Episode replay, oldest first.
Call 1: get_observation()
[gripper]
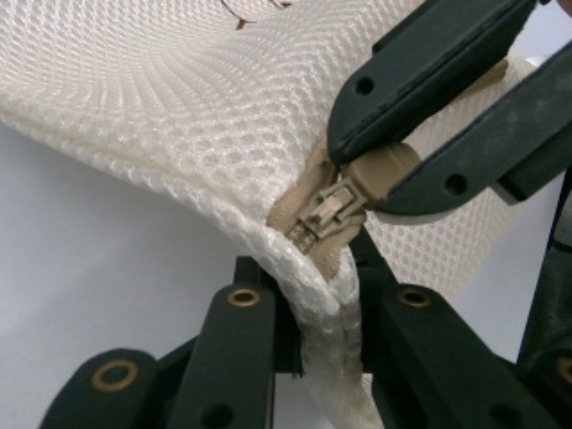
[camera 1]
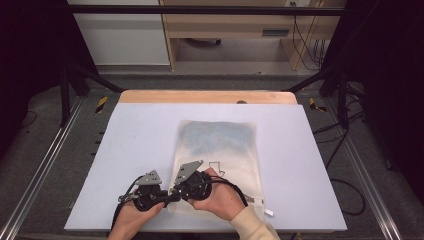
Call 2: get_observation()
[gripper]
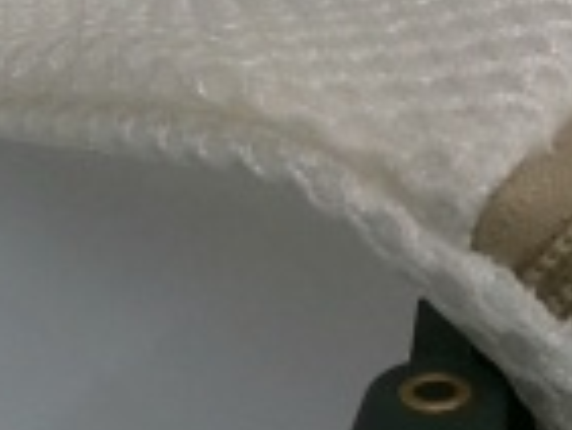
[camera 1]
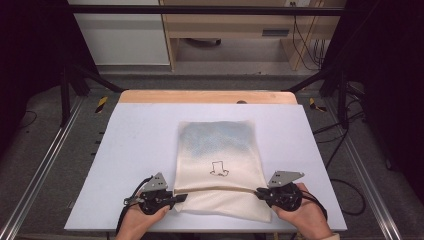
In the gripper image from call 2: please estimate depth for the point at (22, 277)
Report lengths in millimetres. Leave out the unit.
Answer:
188
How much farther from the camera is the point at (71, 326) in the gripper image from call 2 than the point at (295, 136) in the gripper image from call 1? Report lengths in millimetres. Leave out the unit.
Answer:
89
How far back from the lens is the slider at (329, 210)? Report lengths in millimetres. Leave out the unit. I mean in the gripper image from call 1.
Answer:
80
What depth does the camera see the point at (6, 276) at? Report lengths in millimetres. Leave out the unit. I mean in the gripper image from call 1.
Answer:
143
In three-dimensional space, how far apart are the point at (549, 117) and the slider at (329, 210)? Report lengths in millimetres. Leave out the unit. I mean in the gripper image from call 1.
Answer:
43
